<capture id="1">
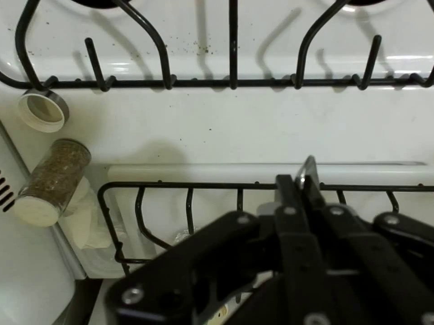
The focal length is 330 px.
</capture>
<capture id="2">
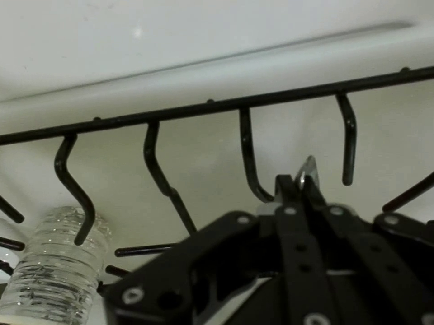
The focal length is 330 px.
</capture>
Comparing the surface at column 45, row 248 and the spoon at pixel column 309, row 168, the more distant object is the surface at column 45, row 248.
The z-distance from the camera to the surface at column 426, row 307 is 7.0 centimetres.
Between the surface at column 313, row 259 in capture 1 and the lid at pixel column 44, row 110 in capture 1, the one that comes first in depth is the surface at column 313, row 259 in capture 1.
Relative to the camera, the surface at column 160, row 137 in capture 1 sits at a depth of 36.7 centimetres.
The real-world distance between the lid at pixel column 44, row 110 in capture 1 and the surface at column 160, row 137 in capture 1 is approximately 11.8 centimetres.
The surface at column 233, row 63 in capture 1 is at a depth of 28.0 centimetres.
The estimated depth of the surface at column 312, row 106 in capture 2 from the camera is 21.6 centimetres.
